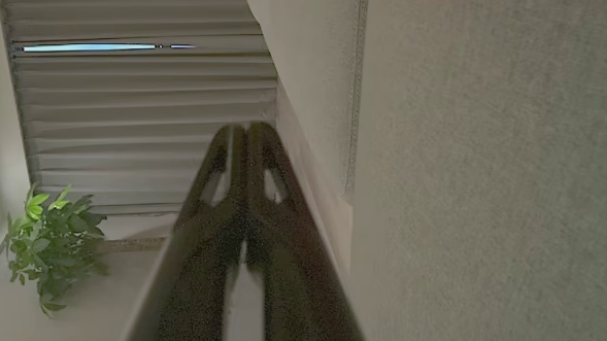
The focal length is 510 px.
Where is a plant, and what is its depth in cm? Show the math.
Location: (55, 236)
Opposite edges: (11, 278), (95, 213)
Size in the image = √((95 - 11)² + (278 - 213)²) = 106 px
Physical size ≈ 70.8 cm
Distance from the camera = focal length × physical size / size in the image = 510 × 70.8 / 106 = 340.6 cm
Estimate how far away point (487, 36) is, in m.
0.207
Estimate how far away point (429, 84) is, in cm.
26.0
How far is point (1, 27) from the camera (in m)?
3.649
